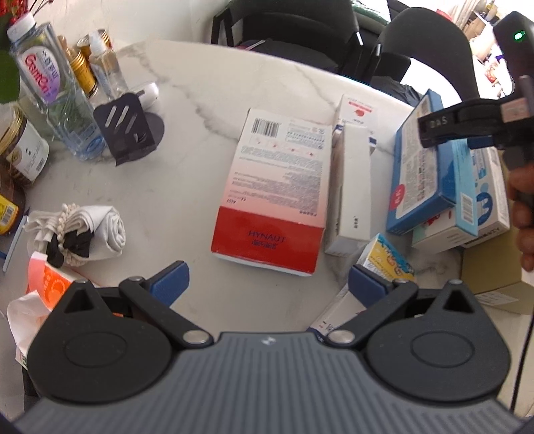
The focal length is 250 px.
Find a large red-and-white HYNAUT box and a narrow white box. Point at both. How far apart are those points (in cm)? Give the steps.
Large red-and-white HYNAUT box: at (271, 217), depth ≈ 23.0 cm
Narrow white box: at (347, 235), depth ≈ 21.1 cm
Gap across the image ≈ 6.9 cm
Depth gap = 23.0 − 21.1 = 1.9 cm
Total distance = √(gap across the image² + depth gap²) = √(6.9² + 1.9²) = 7.2 cm
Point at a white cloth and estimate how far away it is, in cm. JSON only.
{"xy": [102, 220], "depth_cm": 20.6}
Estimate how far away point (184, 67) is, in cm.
36.5
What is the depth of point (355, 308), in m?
0.217
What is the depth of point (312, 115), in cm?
34.3
